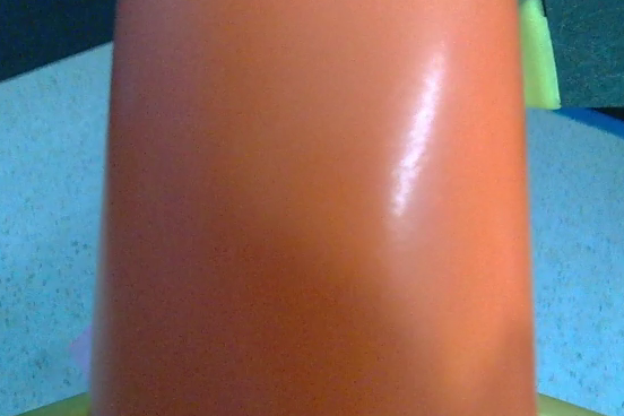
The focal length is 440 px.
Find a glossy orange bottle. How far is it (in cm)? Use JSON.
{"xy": [314, 319], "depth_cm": 4.4}
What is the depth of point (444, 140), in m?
0.047
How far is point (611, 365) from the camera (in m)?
0.305
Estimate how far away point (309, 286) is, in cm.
4.4
